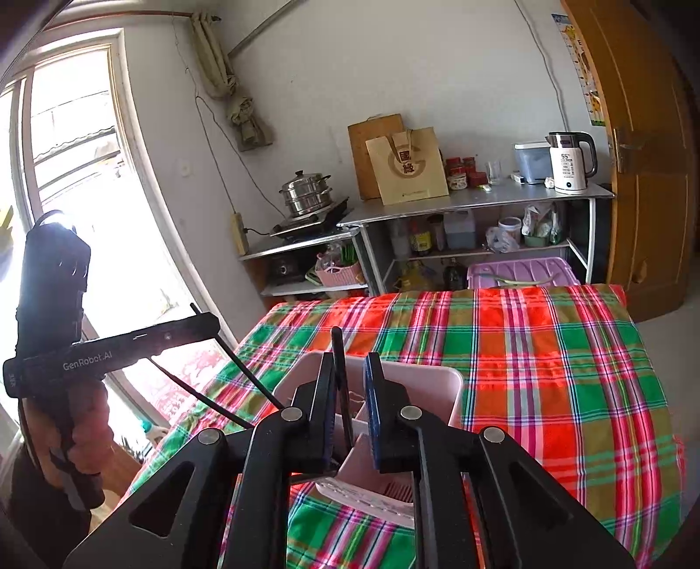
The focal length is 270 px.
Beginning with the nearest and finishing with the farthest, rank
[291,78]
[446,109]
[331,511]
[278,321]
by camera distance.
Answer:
[331,511] → [278,321] → [446,109] → [291,78]

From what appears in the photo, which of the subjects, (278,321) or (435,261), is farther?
(435,261)

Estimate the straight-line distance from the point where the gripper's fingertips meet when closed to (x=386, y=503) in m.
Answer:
0.106

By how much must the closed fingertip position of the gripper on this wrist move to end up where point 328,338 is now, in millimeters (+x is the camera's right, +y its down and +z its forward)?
(-38, 46, 363)

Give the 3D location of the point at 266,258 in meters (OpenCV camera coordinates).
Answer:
(-0.494, -0.213, 1.567)

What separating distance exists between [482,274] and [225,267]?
131.3cm

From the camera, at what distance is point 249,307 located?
149.2 centimetres

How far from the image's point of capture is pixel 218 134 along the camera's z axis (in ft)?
4.002

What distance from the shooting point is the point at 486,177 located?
109.7 cm

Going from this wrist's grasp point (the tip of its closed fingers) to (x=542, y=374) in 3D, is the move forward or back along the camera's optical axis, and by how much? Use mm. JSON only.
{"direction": "forward", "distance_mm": 142}

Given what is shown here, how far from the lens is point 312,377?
24.5 cm

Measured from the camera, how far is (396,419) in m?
0.076

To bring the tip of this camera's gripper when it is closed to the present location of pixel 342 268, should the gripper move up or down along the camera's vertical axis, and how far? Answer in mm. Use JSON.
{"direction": "up", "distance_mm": 151}

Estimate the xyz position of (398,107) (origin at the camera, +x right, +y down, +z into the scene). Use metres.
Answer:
(0.263, -0.972, 1.140)

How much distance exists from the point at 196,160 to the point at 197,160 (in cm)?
1.0

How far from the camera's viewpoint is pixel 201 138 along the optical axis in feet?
3.705

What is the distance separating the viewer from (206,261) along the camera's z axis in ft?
4.093

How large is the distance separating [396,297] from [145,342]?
467 mm

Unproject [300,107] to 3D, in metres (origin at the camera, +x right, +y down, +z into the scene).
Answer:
(-0.283, -1.103, 1.296)

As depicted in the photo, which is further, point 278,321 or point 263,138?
point 263,138

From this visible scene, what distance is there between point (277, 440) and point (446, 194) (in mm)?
1211

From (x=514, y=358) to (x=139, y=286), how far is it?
6.788 ft

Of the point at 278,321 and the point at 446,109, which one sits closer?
the point at 278,321

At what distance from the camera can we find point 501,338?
1.152 feet

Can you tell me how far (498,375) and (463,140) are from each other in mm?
1267

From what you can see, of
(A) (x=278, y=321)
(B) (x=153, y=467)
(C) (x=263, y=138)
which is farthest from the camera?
(C) (x=263, y=138)

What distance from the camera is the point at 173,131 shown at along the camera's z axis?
978 millimetres
